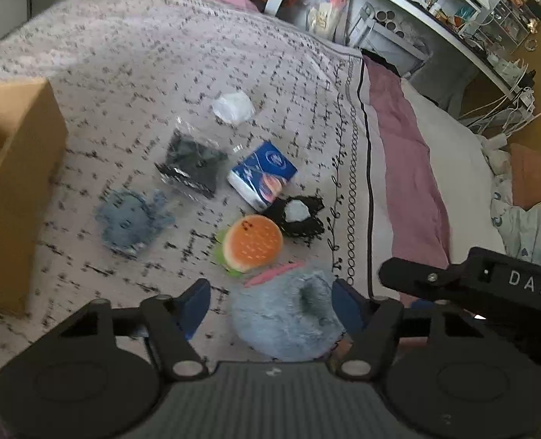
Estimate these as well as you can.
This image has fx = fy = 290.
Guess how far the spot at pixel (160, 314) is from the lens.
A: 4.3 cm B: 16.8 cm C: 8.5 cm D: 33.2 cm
C
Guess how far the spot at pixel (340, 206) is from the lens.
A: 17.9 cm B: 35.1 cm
B
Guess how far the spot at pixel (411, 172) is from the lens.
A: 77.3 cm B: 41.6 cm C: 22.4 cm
B
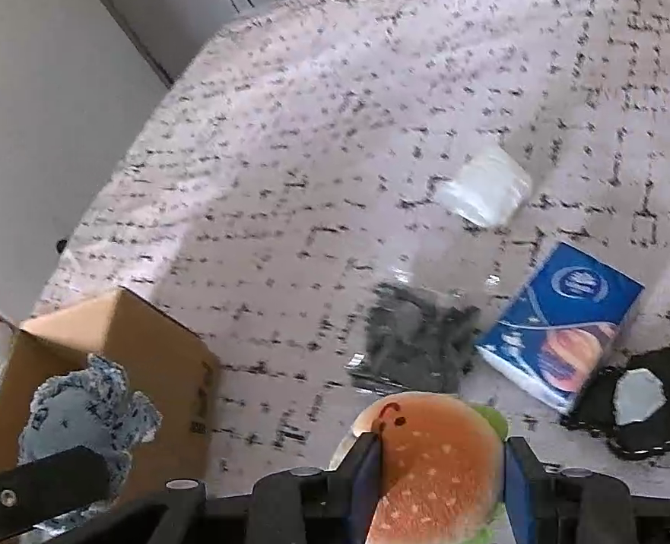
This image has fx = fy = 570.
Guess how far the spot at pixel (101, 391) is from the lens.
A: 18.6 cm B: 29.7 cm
A
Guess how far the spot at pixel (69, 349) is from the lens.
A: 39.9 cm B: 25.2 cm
A
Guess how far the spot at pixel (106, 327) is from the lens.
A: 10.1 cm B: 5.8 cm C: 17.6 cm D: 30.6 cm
D
